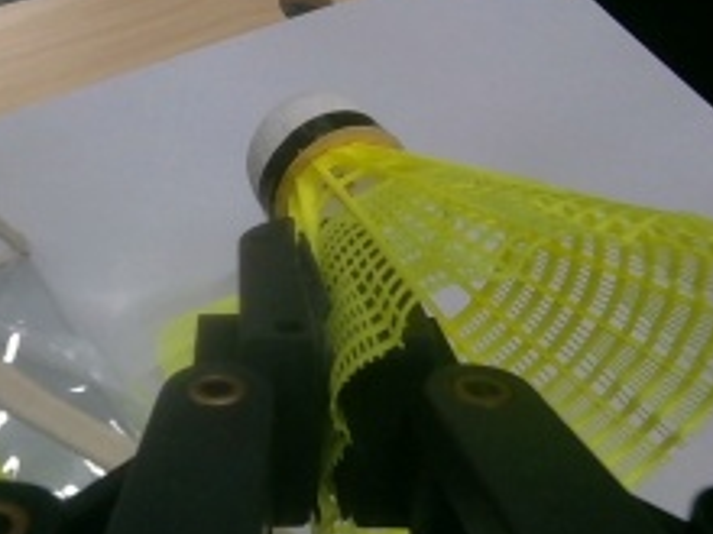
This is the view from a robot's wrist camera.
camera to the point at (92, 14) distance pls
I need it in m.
0.465 m
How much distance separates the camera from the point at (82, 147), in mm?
385 mm
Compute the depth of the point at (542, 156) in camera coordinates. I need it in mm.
527 mm
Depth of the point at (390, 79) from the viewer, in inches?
20.1 in
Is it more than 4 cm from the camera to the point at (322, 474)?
Yes
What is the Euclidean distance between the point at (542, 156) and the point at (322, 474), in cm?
47.4 cm
